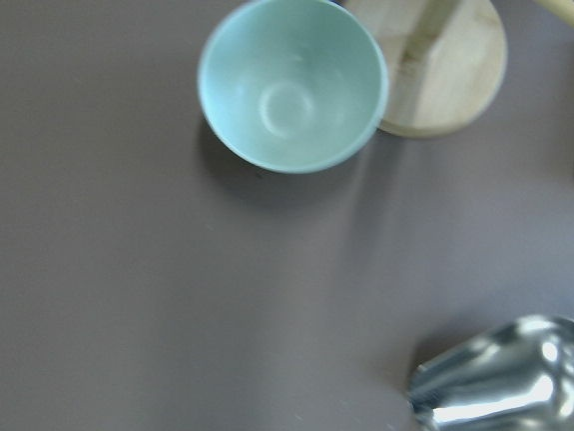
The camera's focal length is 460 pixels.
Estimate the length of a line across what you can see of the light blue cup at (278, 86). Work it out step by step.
Actual span ≈ 13.5 cm
Edges: (198, 86), (386, 86)
Span in the image = 386 - 198 = 188 px
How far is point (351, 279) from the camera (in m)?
0.38
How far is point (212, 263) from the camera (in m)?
0.38
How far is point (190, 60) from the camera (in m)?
0.39
